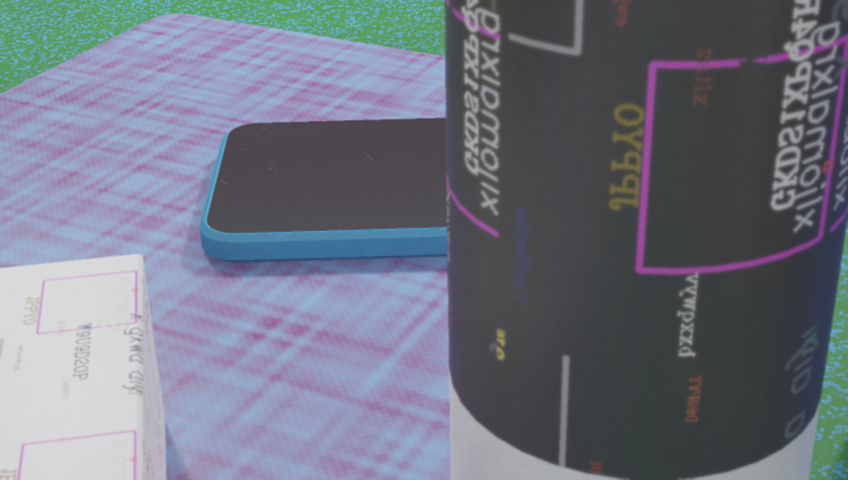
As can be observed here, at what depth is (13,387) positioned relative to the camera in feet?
0.712

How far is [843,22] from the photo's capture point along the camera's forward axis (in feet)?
0.549

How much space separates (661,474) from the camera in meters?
0.192

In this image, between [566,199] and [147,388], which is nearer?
[566,199]

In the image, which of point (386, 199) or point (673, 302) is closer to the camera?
point (673, 302)

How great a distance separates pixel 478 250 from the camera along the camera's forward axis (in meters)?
0.191

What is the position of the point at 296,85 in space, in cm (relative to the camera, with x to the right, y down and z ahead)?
(-4.2, -5.0, 43.6)

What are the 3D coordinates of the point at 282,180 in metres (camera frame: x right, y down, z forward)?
(-0.038, -0.016, 0.355)

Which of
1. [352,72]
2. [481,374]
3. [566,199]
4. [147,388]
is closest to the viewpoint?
[566,199]

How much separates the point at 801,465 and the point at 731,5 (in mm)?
82

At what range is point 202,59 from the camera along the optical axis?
1.504 feet

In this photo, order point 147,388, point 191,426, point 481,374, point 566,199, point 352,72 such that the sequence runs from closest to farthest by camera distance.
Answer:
point 566,199 < point 481,374 < point 147,388 < point 191,426 < point 352,72

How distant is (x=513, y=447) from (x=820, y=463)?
89 millimetres

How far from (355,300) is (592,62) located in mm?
160

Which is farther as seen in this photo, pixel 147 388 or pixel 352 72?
pixel 352 72

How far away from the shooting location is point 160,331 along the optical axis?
306 millimetres

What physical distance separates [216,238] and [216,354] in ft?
0.139

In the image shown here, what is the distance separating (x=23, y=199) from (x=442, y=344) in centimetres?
13.7

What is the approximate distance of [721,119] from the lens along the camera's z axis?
0.166 metres

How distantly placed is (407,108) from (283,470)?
181mm

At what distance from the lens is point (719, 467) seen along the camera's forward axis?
193mm

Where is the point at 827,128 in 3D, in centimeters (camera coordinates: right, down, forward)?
(5.3, -1.5, 17.4)

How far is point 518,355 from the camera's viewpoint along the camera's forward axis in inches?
7.55
